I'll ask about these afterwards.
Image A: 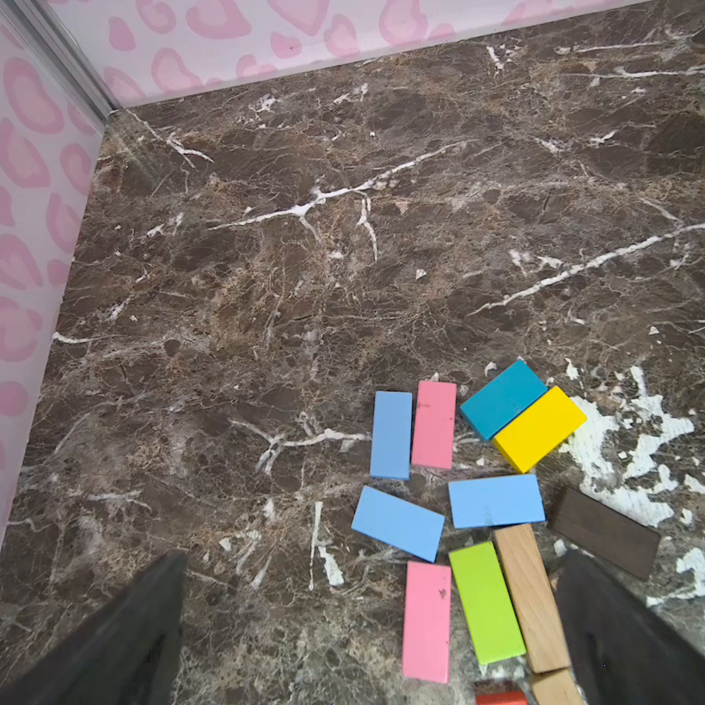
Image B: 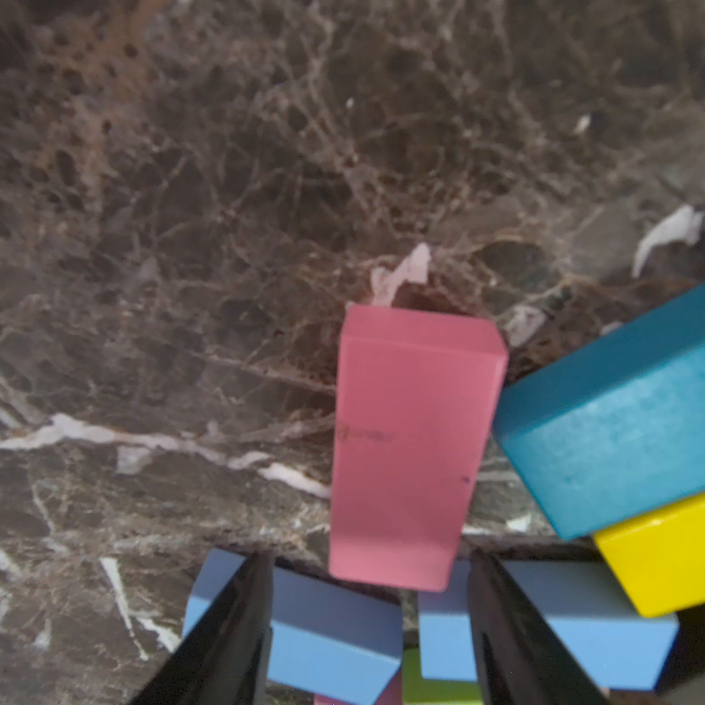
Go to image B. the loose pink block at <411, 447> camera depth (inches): 3.0
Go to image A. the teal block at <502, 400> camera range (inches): 11.6
